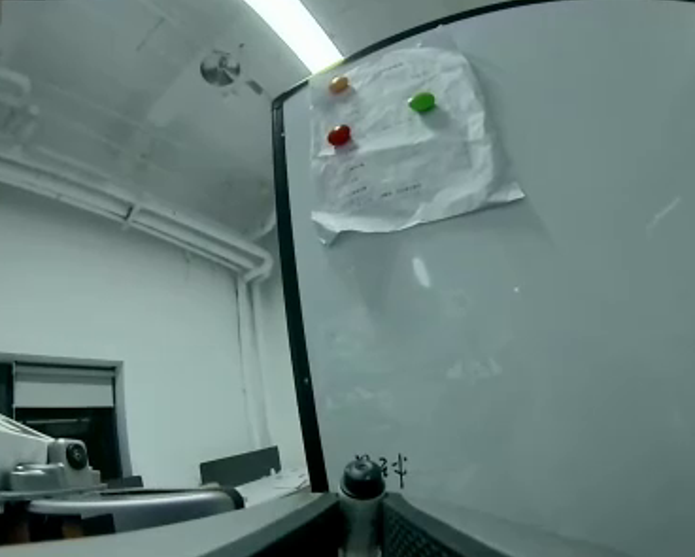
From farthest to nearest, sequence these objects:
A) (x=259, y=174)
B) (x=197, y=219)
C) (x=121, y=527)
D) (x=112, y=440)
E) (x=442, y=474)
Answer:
(x=259, y=174), (x=197, y=219), (x=112, y=440), (x=442, y=474), (x=121, y=527)

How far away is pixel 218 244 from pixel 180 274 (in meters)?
0.433

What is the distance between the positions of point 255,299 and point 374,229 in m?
2.915

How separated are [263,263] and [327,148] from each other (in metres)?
2.721

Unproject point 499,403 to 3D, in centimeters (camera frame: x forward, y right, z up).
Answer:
(18.5, 11.8, -9.1)

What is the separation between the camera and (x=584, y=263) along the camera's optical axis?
0.624 ft

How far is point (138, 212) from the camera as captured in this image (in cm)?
191.9

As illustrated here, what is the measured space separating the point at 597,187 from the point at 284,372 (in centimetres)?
272.1

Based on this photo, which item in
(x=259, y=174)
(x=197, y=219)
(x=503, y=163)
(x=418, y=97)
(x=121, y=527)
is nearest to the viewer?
(x=121, y=527)

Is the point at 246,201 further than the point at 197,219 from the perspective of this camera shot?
Yes

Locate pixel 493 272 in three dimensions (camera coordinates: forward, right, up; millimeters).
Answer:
(222, 119, 9)

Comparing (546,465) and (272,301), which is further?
(272,301)

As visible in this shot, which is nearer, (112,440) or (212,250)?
(112,440)

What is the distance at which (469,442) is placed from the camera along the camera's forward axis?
0.184 meters

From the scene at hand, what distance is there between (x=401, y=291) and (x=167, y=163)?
2.913 meters

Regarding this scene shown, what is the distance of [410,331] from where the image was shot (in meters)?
0.238

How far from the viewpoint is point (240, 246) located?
2698 millimetres

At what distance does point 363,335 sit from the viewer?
25.7 cm

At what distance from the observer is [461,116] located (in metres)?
0.284

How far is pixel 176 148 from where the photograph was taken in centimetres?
232.1

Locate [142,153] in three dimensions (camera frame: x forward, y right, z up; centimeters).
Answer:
(221.5, -173.1, 115.6)

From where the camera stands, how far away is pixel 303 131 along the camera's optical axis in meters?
0.396

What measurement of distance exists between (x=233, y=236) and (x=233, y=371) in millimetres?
1234
